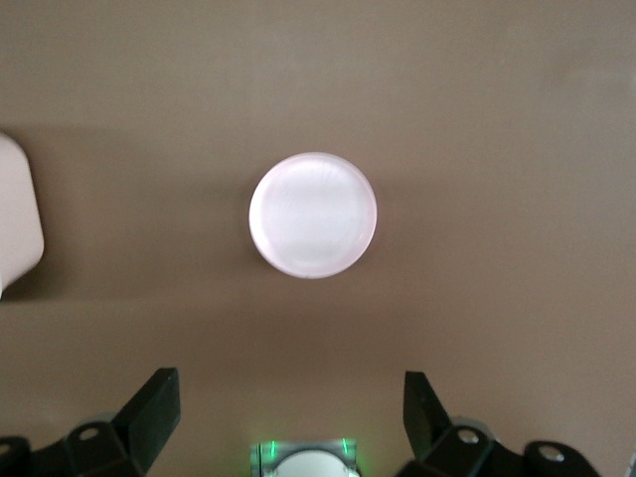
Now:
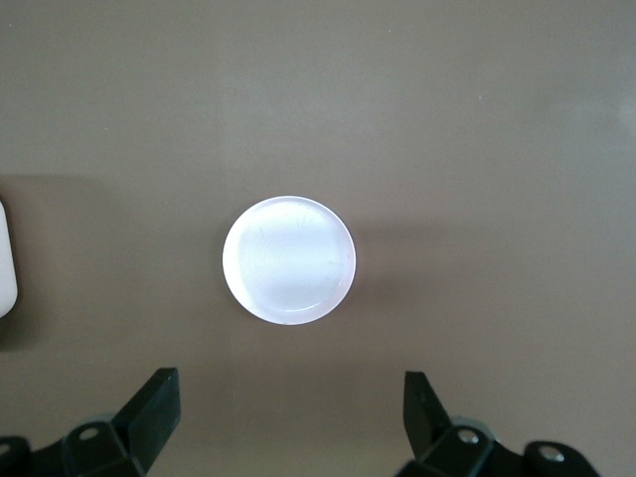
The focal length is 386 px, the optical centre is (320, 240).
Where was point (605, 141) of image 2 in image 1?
[615, 108]
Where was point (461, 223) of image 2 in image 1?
[475, 183]
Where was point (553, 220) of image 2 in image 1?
[559, 182]
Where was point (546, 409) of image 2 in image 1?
[537, 355]
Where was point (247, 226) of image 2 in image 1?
[273, 182]
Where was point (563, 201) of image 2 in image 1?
[571, 165]
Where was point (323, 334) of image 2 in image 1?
[341, 286]
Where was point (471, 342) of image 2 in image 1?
[476, 294]
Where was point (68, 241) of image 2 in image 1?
[93, 194]
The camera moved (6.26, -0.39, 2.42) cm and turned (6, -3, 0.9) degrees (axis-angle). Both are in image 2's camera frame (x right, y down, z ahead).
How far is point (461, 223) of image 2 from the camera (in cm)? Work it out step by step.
In image 1: (475, 183)
Lens distortion: small
Corrected for the turn = (475, 183) rotated by (-6, 3, -0.9) degrees = (497, 220)
Disparity in x = 497 - 461 = 36 px
Pixels from centre = 497 - 320 = 177 px
Depth = (focal length × move right - pixels from centre × move ahead) / disparity = (386 × 6.26 - 177 × 2.42) / 36 = (2416.36 - 428.34) / 36 = 1988.02 / 36 = 55.2 cm
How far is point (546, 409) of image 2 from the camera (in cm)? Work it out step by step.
In image 1: (537, 355)
Lens distortion: small
Corrected for the turn = (537, 355) rotated by (-6, 3, -0.9) degrees = (576, 401)
Disparity in x = 576 - 546 = 30 px
Pixels from centre = 576 - 320 = 256 px
Depth = (focal length × move right - pixels from centre × move ahead) / disparity = (386 × 6.26 - 256 × 2.42) / 30 = (2416.36 - 619.52) / 30 = 1796.84 / 30 = 59.9 cm
